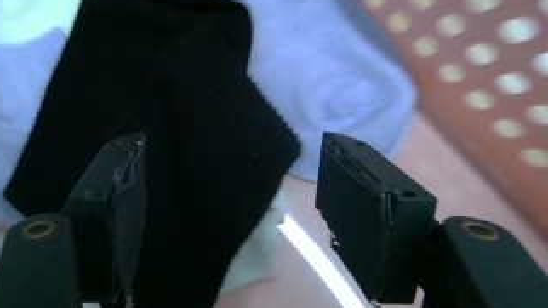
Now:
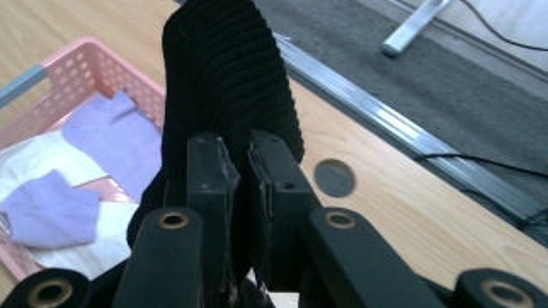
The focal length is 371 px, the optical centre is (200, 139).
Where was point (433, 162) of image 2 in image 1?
out of view
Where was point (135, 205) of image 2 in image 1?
hidden
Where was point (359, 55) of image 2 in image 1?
out of view
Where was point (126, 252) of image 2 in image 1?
hidden
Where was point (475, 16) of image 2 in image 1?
out of view
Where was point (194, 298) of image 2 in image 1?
on the gripper
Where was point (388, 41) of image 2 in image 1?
out of view
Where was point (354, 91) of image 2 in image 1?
hidden
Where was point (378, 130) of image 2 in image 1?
hidden
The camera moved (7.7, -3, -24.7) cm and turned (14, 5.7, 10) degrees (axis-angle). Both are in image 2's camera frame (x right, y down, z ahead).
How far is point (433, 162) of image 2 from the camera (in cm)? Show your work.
In image 1: out of view, so can't triangulate
Estimated depth: about 110.2 cm
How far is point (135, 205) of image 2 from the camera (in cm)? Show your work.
In image 1: hidden, so can't triangulate
Estimated depth: about 40.3 cm
